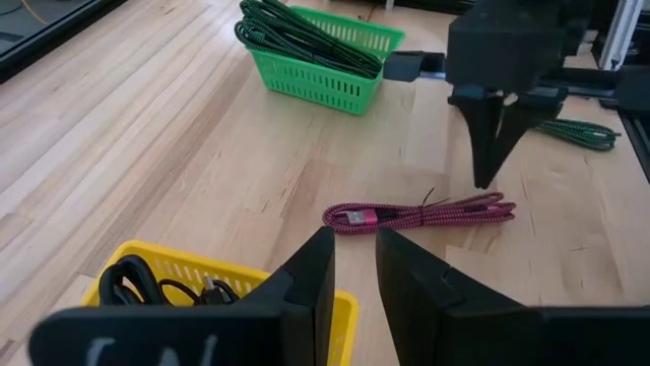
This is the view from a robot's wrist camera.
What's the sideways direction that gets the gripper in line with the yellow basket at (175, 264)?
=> left
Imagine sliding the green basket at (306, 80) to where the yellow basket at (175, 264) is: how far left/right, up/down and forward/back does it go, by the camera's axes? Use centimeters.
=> left by 7.2 / down by 16.3 / back by 15.1
